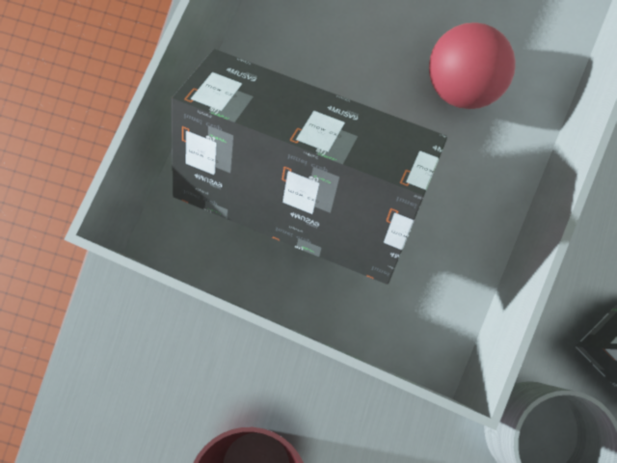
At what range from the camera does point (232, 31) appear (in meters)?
0.598

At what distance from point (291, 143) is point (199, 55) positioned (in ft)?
0.557

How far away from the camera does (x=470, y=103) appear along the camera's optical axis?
1.801ft

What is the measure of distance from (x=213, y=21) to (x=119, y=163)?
0.483ft

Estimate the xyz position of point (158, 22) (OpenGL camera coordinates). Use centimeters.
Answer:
(-26.4, 36.7, -124.3)

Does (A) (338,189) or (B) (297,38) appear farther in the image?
(B) (297,38)

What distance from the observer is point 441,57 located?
21.32 inches

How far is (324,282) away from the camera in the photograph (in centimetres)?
57.0

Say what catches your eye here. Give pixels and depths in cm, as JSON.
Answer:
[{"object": "box", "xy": [300, 163], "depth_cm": 43.1}]

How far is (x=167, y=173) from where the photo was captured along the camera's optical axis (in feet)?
1.908

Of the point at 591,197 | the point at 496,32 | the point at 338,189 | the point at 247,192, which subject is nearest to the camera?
the point at 338,189

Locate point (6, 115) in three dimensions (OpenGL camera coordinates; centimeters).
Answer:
(-52.2, 20.1, -122.0)

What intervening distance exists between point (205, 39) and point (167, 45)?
0.080 metres

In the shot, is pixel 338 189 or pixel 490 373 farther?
pixel 490 373

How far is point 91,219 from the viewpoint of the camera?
472 mm

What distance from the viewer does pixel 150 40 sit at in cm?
123.9

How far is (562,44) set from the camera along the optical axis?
0.597 m

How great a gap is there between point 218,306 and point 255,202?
74 mm
